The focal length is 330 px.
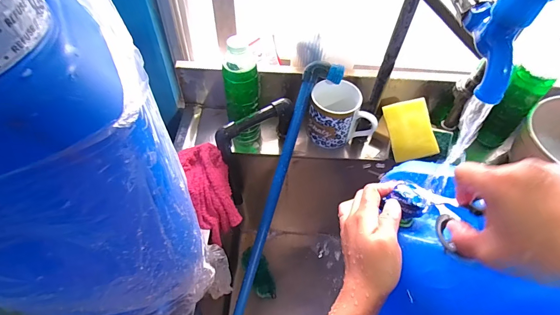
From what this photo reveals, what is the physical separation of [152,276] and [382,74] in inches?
16.69

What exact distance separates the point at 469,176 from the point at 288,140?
380 mm

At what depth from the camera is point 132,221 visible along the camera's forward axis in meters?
0.24

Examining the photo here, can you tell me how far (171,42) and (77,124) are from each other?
519 millimetres

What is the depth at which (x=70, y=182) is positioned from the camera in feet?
0.63

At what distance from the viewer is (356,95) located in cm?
60.3

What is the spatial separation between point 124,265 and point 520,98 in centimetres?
63.6

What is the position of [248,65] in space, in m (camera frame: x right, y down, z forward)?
(-0.052, -0.150, 0.538)

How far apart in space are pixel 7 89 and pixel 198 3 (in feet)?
2.00

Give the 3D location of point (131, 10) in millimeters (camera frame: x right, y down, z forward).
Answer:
(-244, -243, 545)

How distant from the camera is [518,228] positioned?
221 mm

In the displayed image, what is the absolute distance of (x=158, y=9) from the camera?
1.929 feet

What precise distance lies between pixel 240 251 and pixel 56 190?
70.1cm

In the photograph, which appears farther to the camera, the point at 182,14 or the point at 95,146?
the point at 182,14

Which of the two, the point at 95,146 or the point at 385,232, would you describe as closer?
the point at 95,146

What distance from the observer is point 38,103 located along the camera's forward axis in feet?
0.53

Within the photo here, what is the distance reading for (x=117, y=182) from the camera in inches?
8.31

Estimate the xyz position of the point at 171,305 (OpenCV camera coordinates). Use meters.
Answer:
(-0.133, 0.183, 0.407)

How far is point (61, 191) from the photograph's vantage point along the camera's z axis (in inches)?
7.49

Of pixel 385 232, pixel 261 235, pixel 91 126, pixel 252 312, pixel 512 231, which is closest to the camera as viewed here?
pixel 91 126

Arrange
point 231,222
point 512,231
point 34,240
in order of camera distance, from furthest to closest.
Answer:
1. point 231,222
2. point 512,231
3. point 34,240

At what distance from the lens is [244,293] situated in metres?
0.67

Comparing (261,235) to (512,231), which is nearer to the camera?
(512,231)
